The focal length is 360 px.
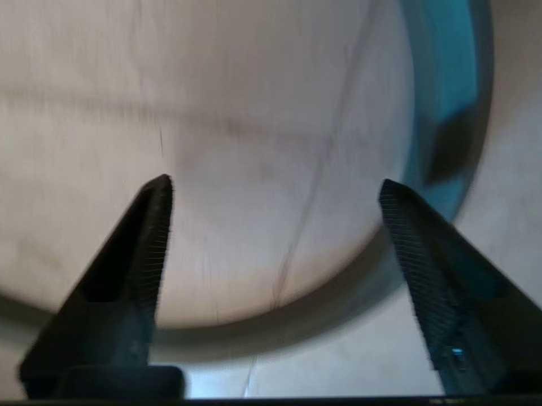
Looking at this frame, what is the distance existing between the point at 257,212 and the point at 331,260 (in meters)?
0.042

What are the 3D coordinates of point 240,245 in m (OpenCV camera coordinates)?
(-0.013, 0.018, 0.157)

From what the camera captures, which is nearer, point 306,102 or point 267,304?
point 306,102

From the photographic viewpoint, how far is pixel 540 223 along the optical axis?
0.150 m

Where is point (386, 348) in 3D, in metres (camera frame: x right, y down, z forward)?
(0.072, 0.090, 0.226)

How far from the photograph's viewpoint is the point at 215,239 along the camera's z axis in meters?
0.154

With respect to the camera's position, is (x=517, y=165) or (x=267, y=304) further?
(x=267, y=304)

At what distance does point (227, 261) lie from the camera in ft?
0.538

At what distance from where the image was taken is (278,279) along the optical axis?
6.77 inches

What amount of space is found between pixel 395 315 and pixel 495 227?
0.246 feet

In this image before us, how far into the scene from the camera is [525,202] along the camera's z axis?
14.2 centimetres

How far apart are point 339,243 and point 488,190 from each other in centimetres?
5.9

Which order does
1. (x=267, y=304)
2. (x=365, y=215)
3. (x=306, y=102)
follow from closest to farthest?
(x=306, y=102) → (x=365, y=215) → (x=267, y=304)

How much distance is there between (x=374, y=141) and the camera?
12.5cm

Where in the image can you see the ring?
(282, 332)

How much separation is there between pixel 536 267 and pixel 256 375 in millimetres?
169

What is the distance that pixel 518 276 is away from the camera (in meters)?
0.177

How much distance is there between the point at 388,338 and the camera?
218 millimetres
